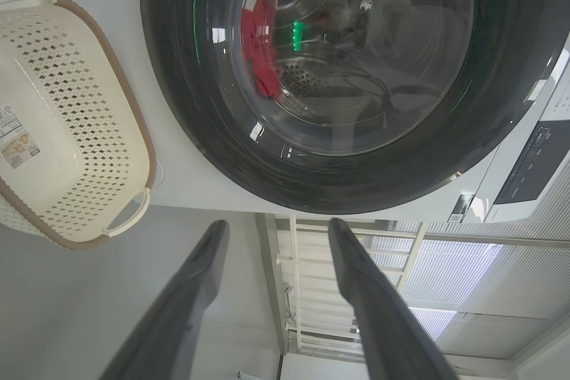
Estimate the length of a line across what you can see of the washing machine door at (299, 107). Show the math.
Physical size ≈ 46.1 cm
Edge pixels: (170, 107), (528, 107)
Size in pixels = 528 − 170 = 358 px
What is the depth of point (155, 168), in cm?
46.8
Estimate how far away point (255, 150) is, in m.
0.406
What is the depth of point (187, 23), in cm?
31.3
